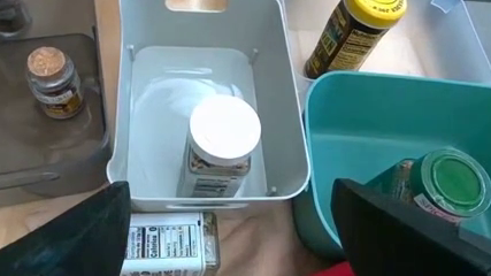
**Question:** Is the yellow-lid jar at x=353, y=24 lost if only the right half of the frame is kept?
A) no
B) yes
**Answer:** A) no

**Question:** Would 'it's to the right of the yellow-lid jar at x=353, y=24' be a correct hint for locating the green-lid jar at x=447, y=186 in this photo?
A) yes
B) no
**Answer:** A) yes

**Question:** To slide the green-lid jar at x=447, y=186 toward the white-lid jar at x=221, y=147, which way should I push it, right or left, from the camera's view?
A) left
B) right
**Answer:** A) left

